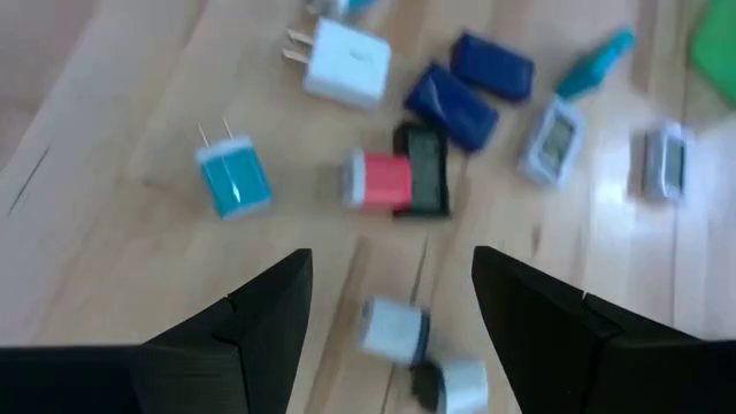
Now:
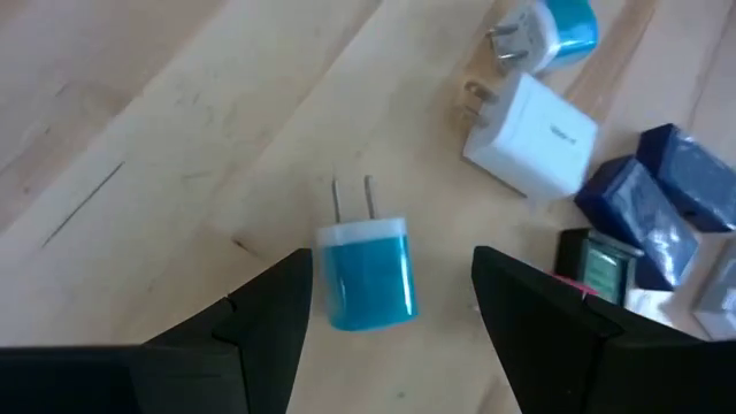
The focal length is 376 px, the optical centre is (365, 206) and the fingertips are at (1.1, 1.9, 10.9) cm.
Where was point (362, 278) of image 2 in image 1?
[229, 179]
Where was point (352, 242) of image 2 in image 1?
[217, 157]
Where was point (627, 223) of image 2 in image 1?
[434, 111]
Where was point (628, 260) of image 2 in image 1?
[445, 138]
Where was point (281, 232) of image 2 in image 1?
[175, 169]
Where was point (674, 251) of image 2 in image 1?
[476, 123]
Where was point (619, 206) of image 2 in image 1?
[426, 100]
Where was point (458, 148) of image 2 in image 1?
[299, 86]
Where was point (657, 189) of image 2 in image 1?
[457, 82]
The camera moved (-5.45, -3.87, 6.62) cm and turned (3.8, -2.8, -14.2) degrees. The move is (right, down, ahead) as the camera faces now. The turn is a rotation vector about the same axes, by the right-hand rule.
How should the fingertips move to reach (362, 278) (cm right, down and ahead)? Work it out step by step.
In image 1: (229, 179)
Lens distortion: small
Corrected for the turn = (229, 179) rotated by (-3.8, 2.8, 14.2) degrees = (257, 174)
Disparity in x = 257 - 362 = -105 px
Pixels from centre = 257 - 365 = -108 px
Depth = (focal length * move right - pixels from centre * move ahead) / disparity = (376 * (-5.45) - (-108) * 6.62) / (-105) = (-2049.2 - (-714.96)) / (-105) = -1334.24 / (-105) = 12.7 cm
Right of the camera = (x - centre x) * depth / focal length = (362 - 365) * 12.7 / 376 = -0.1 cm
Down from the camera = (y - centre y) * depth / focal length = (278 - 206) * 12.7 / 376 = 2.4 cm
Offset = (right, down, depth) - fingertips = (-0.1, 2.4, 12.7) - (1.1, 1.9, 10.9) = (-1.2, 0.5, 1.8) cm
Would closing now pinch that exact spot? no
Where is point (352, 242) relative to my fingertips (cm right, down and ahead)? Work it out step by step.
In image 1: (217, 157)
Lens distortion: small
Corrected for the turn = (217, 157) rotated by (-3.8, 2.8, 14.2) degrees = (252, 151)
Disparity in x = 252 - 352 = -100 px
Pixels from centre = 252 - 365 = -113 px
Depth = (focal length * move right - pixels from centre * move ahead) / disparity = (376 * (-5.45) - (-113) * 6.62) / (-100) = (-2049.2 - (-748.06)) / (-100) = -1301.14 / (-100) = 13.0 cm
Right of the camera = (x - centre x) * depth / focal length = (352 - 365) * 13.0 / 376 = -0.4 cm
Down from the camera = (y - centre y) * depth / focal length = (242 - 206) * 13.0 / 376 = 1.2 cm
Offset = (right, down, depth) - fingertips = (-0.4, 1.2, 13.0) - (1.1, 1.9, 10.9) = (-1.5, -0.7, 2.1) cm
Would closing now pinch that exact spot? no
